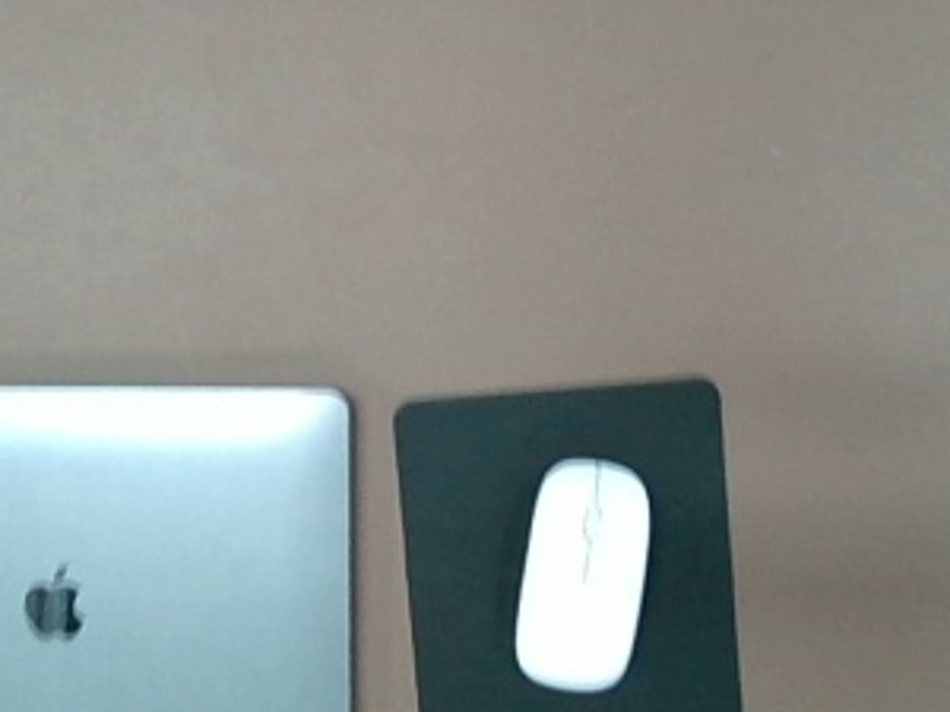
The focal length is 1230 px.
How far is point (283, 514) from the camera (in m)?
0.612
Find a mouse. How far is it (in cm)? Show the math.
Pixel: (581, 574)
Edge pixels: (569, 692), (598, 459)
Apparent size = sqrt((598 - 569)^2 + (692 - 459)^2) = 235 px
Physical size: about 11.7 cm
Distance from the camera = focal length * physical size / apparent size = 1230 * 11.7 / 235 = 61.2 cm
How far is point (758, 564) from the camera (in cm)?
61.8
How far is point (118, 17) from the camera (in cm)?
61.1
